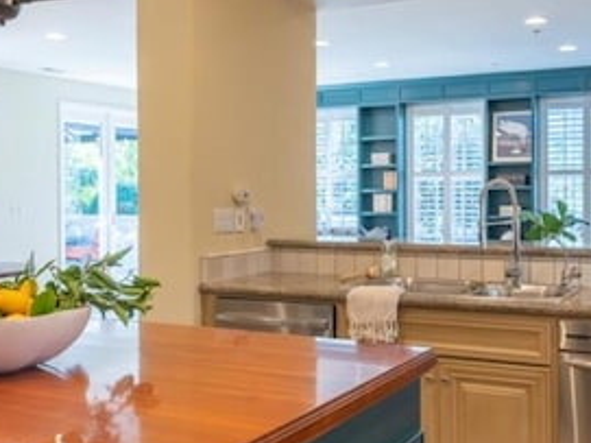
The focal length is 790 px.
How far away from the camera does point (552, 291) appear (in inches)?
131

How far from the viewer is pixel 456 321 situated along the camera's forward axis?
308cm

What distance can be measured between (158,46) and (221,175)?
25.7 inches

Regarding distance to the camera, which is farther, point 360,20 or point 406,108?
point 406,108

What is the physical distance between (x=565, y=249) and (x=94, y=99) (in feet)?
23.3

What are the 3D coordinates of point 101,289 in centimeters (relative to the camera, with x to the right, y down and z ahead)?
(-41, 14, 169)

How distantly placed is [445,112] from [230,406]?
8.23 m

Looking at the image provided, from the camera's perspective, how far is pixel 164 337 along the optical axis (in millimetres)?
2026

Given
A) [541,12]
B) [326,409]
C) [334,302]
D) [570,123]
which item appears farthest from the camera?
[570,123]

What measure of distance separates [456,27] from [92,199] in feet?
16.4

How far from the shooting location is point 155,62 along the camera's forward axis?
3611mm

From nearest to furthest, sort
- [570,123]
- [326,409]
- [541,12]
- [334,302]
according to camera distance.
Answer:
[326,409] → [334,302] → [541,12] → [570,123]

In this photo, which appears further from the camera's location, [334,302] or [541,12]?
[541,12]

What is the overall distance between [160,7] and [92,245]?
6.28 metres

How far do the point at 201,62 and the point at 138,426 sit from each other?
254 centimetres

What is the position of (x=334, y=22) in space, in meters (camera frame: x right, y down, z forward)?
(0.31, -1.55, 6.12)

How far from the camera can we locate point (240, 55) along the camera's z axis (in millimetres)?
3826

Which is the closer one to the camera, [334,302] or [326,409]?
[326,409]

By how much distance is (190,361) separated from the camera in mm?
1732

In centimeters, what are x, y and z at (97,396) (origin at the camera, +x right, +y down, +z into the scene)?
(-36, 31, 144)

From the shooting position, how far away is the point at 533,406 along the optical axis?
2.94m

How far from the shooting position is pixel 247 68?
3.87 metres

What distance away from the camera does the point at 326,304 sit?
10.9 ft
